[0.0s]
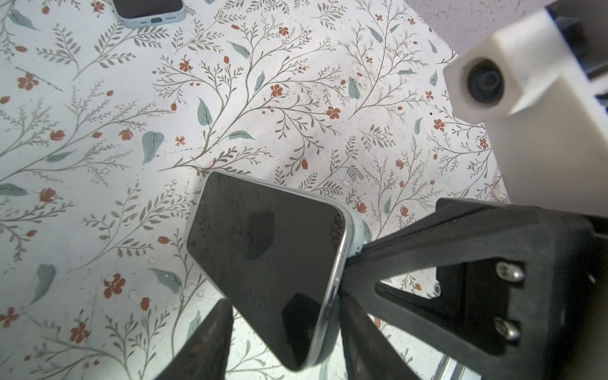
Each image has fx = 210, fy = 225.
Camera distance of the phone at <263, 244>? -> Close to 11.9 cm.
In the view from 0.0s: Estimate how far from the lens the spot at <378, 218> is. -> I'd estimate 24.6 cm.
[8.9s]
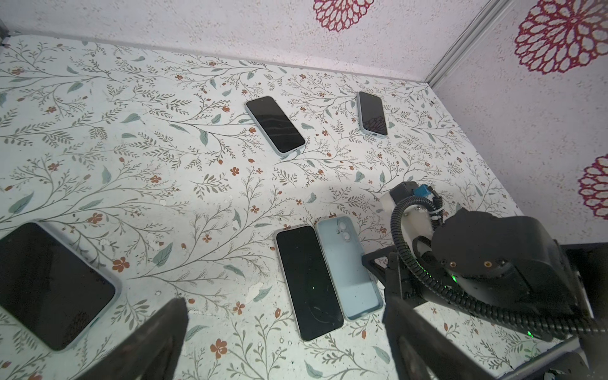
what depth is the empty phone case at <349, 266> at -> Looks like 35.9 cm.
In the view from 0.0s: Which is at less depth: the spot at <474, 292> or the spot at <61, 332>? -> That's the spot at <474, 292>.
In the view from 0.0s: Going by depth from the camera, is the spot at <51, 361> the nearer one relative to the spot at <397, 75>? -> Yes
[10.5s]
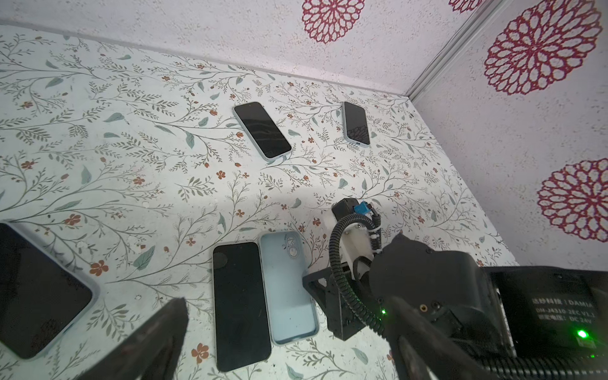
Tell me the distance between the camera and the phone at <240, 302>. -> 29.8 cm.
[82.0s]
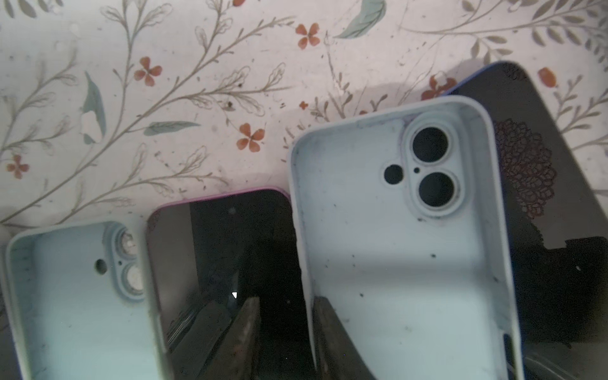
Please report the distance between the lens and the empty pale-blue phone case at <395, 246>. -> Its depth is about 9.0 cm.
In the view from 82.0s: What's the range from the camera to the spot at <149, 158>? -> That's 11.1 cm.
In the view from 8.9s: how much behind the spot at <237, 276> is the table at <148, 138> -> It's 7.2 cm farther away.
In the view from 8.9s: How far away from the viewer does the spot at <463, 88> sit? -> The spot at <463, 88> sits about 72.6 cm away.
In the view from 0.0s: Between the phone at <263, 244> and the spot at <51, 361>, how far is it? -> ~19.2 cm
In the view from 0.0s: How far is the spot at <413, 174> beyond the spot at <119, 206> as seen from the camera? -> Roughly 7.9 cm.
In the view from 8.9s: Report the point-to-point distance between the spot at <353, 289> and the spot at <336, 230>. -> ~9.3 cm
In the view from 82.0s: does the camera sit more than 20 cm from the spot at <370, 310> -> No
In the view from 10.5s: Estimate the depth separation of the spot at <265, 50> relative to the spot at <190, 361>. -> It's 34.5 cm farther away.
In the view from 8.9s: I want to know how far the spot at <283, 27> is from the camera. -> I'd estimate 56.4 cm.
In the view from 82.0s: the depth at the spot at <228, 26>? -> 10.7 cm, roughly.
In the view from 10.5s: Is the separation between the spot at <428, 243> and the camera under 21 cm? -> No
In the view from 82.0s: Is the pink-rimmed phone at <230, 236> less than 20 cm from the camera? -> Yes
